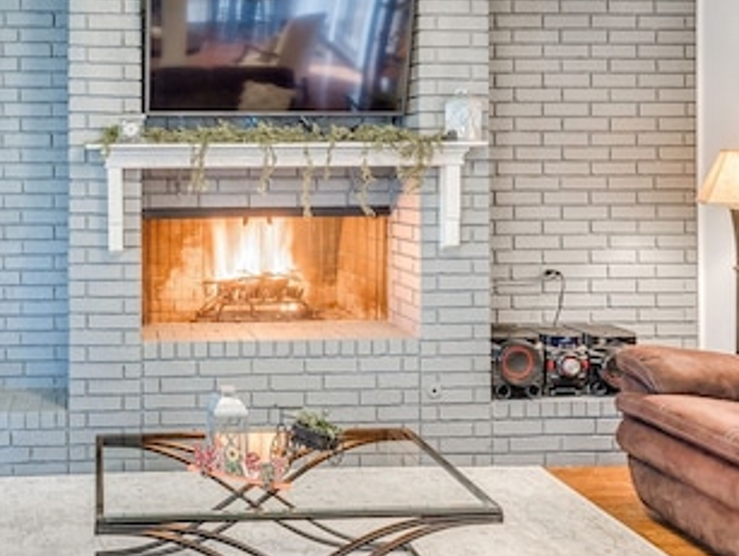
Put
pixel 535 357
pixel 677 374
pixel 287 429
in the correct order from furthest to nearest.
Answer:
pixel 535 357 > pixel 677 374 > pixel 287 429

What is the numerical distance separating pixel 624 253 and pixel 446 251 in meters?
1.05

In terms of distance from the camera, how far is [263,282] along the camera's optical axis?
4.25m

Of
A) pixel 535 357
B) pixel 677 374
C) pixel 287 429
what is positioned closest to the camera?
pixel 287 429

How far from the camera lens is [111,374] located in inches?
144

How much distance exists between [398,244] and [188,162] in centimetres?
112

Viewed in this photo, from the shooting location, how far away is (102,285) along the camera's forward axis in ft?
11.9

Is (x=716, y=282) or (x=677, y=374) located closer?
(x=677, y=374)

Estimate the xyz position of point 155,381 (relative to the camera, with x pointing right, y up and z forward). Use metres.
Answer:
(-0.93, -0.44, 3.70)

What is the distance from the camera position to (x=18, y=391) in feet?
12.8

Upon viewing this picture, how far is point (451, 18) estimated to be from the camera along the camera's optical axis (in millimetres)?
3768

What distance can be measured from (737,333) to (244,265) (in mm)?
2196

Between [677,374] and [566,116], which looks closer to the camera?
[677,374]

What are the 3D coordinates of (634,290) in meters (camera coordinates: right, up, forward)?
(1.28, -0.04, 4.47)

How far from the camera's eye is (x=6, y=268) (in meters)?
3.86

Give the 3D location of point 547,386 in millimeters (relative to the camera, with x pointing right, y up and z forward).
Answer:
(787, -473, 4125)

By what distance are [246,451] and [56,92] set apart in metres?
2.14

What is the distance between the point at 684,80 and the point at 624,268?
3.18 ft

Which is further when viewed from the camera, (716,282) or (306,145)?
(716,282)

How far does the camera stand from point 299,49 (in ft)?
12.4

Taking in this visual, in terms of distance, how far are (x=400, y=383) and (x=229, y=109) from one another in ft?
4.72

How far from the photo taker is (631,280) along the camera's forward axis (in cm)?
446

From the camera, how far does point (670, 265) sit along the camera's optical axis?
449 cm
